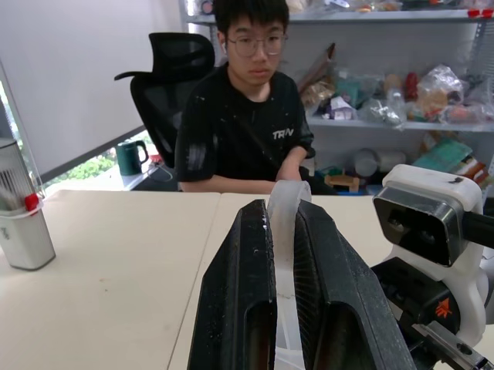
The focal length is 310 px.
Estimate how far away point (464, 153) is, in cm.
139.1
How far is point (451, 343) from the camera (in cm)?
14.6
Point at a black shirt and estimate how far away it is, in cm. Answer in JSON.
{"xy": [234, 136], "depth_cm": 89.4}
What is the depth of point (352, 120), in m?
1.419
